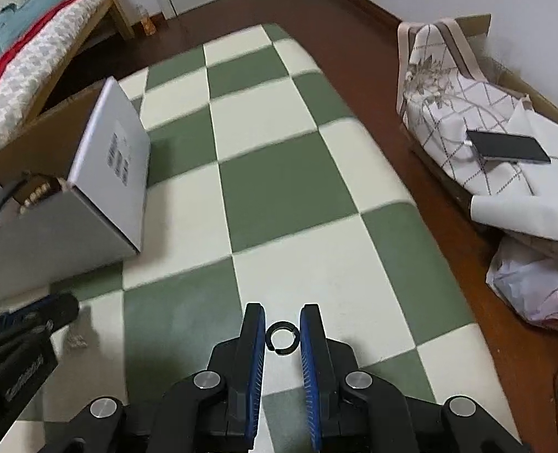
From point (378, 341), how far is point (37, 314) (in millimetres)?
177

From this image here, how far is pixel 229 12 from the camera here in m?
1.65

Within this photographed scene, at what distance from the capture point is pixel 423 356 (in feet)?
0.45

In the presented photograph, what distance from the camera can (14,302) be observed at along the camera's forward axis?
0.707 ft

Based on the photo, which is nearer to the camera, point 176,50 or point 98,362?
point 98,362

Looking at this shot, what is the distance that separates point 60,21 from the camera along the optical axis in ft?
3.13

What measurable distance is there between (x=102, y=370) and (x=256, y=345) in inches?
5.36

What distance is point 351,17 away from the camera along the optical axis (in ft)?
4.25

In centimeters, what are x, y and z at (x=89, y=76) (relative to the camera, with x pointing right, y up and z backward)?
(-115.2, 91.2, -167.3)

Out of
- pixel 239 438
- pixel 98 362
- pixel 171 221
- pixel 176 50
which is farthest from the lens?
pixel 176 50

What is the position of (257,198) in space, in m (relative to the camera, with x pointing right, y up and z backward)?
(-0.014, 0.018, -0.212)

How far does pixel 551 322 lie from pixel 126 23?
8.146 feet

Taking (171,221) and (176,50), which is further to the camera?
(176,50)

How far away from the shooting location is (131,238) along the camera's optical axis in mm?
201

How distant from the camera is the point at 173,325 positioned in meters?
0.18

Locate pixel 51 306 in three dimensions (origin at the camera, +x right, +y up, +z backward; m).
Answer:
(-0.134, -0.047, -0.163)

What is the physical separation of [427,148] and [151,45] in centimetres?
172.3

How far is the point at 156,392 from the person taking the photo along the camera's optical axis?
0.511 feet

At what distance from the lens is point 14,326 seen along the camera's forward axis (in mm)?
125

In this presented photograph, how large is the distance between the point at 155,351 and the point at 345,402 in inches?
5.21

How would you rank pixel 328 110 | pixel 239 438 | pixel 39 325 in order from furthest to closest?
pixel 328 110 > pixel 39 325 > pixel 239 438

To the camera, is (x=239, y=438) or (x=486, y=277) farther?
(x=486, y=277)

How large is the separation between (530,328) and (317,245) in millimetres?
579
